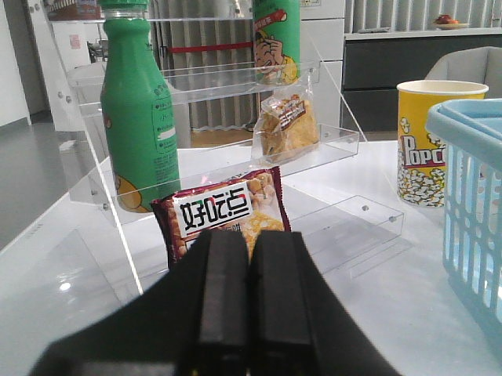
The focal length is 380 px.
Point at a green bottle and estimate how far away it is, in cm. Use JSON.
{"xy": [136, 105], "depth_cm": 34.8}
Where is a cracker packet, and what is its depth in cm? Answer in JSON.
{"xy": [245, 204], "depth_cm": 38.6}
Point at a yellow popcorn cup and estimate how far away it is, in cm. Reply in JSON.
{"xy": [420, 157], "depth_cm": 56.8}
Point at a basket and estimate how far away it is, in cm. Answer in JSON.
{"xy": [467, 124], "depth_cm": 32.2}
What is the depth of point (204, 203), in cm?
36.2
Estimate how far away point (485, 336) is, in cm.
34.6
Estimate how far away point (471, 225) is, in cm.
35.0
